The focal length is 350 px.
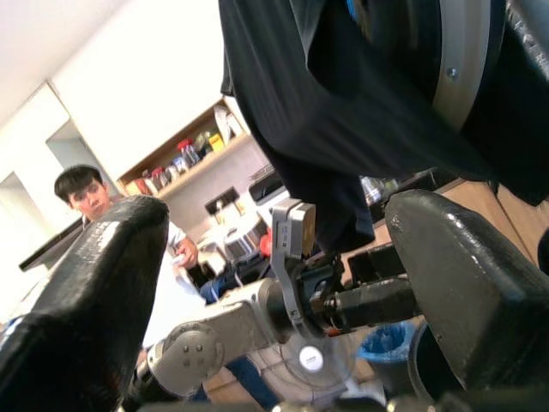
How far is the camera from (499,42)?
29.0cm

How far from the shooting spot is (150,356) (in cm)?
29.2

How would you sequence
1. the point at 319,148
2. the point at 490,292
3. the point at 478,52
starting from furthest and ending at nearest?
the point at 319,148 → the point at 478,52 → the point at 490,292

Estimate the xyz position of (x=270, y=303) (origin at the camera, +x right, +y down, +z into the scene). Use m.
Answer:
(-0.003, 0.080, 0.281)

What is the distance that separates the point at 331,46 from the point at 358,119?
0.290ft

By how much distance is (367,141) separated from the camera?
1.334ft

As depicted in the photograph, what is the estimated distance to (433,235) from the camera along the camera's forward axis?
78mm

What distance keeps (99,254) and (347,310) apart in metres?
0.210

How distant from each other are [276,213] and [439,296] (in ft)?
0.598

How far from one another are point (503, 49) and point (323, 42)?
15.9 cm

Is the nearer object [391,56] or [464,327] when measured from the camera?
[464,327]

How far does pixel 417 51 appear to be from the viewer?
0.321m

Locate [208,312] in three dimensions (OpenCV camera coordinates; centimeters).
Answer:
(-5.7, 9.4, 30.2)

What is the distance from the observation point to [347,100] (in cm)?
34.7

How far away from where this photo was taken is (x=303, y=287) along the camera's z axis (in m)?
0.263

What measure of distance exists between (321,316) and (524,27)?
0.967 ft

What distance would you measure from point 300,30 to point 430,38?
0.120m

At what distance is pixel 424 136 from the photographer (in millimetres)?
307

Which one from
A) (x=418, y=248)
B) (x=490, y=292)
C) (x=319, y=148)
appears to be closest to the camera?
(x=490, y=292)

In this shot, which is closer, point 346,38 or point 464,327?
point 464,327

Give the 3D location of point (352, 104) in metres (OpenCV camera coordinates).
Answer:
(0.078, -0.100, 0.347)

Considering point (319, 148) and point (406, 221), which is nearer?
point (406, 221)

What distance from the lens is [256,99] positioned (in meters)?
0.542
